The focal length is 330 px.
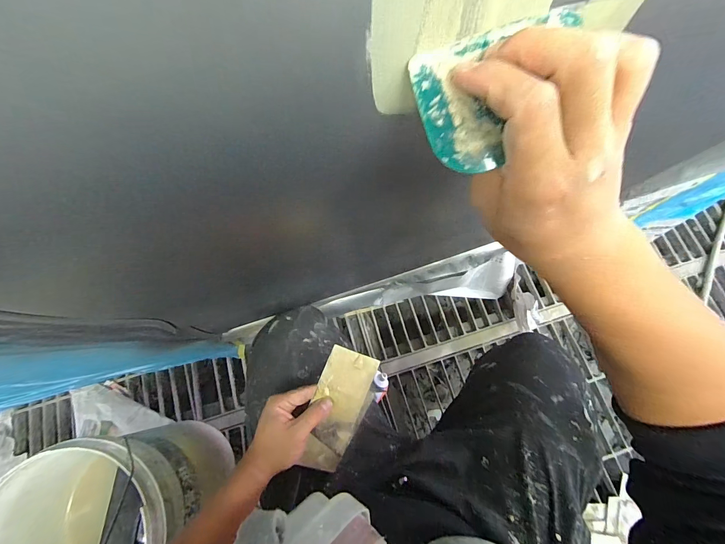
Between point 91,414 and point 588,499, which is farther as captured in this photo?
point 91,414

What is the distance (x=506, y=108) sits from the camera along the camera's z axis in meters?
0.15

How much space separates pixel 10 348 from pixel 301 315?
1.144 feet

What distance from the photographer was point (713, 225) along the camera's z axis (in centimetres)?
95.6

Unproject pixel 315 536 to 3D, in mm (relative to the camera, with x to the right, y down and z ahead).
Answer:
(-17, 97, 119)

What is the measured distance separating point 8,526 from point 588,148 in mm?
924

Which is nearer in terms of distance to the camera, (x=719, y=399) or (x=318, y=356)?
(x=719, y=399)

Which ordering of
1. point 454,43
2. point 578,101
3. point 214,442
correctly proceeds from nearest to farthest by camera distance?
point 578,101, point 454,43, point 214,442

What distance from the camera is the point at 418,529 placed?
463mm

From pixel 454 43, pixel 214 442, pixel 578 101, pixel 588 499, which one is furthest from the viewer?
pixel 214 442

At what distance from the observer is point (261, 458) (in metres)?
0.42

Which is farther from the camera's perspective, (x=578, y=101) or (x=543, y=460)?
(x=543, y=460)

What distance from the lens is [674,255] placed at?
37.32 inches

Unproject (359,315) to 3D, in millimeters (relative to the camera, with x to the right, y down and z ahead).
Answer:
(-10, 127, 934)

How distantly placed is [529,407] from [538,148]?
48.9 centimetres

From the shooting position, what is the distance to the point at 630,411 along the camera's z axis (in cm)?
26.1

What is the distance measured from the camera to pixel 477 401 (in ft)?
1.89

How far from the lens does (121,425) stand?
2.744 ft

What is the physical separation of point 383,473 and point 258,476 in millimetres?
195

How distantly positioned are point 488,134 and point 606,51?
54mm

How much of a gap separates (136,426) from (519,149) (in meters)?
1.06

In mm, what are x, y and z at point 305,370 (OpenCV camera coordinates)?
(-91, 158, 521)

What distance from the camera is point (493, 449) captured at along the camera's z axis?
1.649ft
